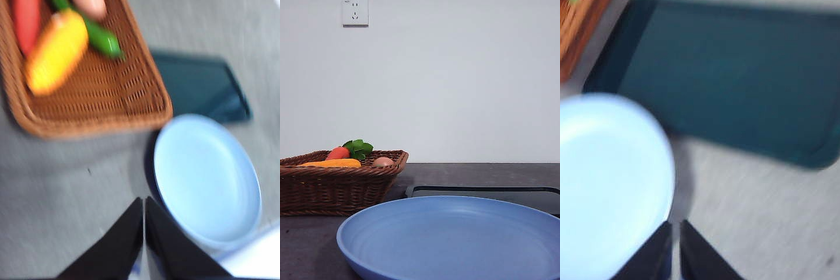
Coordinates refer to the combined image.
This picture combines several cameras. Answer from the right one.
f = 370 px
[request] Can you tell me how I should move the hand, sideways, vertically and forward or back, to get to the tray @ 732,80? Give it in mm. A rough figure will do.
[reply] 56 right, 1 up, 247 forward
